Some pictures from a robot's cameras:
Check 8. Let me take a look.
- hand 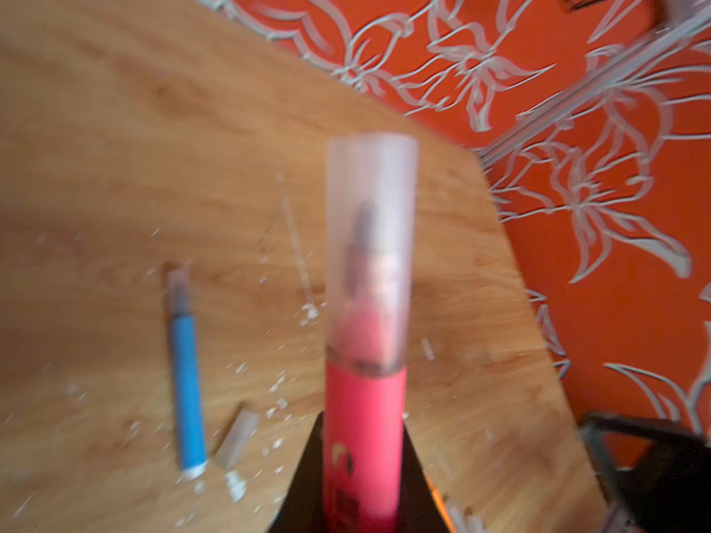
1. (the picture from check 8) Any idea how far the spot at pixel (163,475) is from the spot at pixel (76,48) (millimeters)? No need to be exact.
327 mm
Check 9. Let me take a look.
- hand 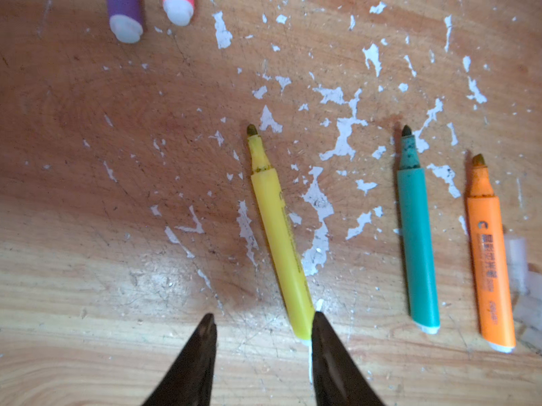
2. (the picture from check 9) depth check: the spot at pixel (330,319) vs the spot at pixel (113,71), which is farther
The spot at pixel (330,319)
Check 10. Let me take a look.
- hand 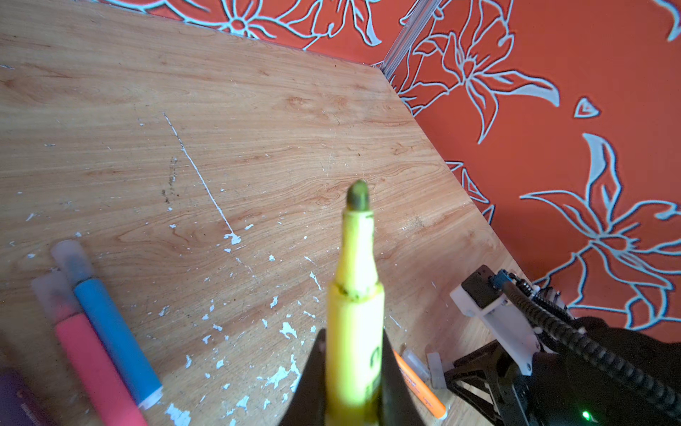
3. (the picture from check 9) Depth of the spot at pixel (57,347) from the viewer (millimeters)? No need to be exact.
123 mm
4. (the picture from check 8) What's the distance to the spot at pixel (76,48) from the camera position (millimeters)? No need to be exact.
247 mm
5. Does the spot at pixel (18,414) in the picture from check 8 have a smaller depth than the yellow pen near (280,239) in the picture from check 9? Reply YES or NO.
NO
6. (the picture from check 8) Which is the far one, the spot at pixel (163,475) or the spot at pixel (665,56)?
The spot at pixel (665,56)
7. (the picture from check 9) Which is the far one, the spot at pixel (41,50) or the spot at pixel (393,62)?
The spot at pixel (393,62)
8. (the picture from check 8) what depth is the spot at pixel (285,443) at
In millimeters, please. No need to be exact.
248 mm
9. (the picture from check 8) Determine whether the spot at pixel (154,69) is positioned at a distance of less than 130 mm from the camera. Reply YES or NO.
NO
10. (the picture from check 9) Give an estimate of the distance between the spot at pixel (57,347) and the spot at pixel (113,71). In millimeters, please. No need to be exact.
147 mm
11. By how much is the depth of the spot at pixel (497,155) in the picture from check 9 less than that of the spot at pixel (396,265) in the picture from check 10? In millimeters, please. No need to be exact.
190 mm
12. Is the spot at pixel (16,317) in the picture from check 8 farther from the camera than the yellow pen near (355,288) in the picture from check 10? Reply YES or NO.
YES
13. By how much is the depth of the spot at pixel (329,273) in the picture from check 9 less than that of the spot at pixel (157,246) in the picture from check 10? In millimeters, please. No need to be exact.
73 mm
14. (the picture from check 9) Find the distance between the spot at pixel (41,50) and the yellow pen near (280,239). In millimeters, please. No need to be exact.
161 mm
